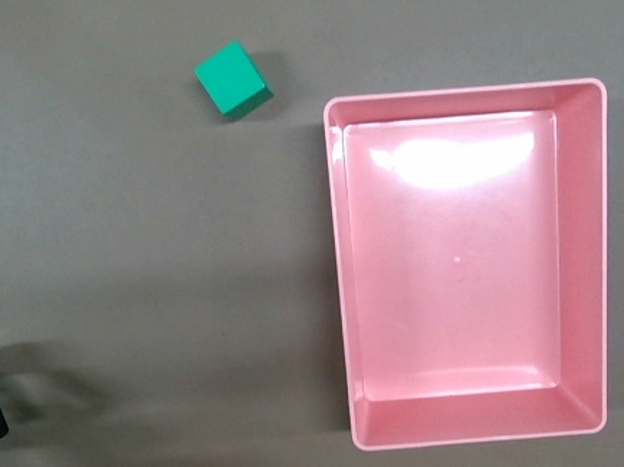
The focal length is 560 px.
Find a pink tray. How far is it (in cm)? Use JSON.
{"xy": [472, 190], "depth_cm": 57.7}
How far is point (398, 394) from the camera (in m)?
0.622
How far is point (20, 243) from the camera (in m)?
0.586
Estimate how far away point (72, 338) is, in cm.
60.7
